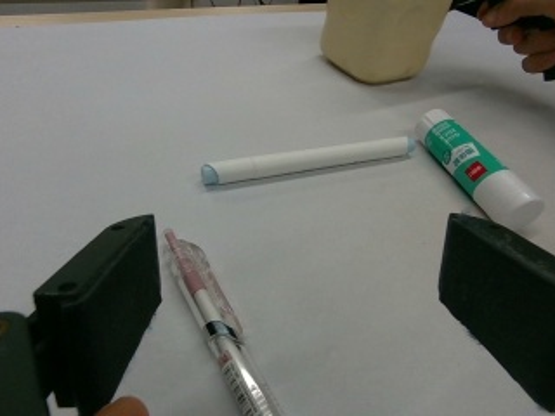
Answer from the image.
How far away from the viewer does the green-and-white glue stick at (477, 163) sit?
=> 228 mm
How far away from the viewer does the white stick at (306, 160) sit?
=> 226 mm
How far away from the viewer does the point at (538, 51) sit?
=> 325 mm
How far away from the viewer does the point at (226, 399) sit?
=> 130 mm
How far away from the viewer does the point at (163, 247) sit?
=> 175 mm
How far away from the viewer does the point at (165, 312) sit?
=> 151 mm
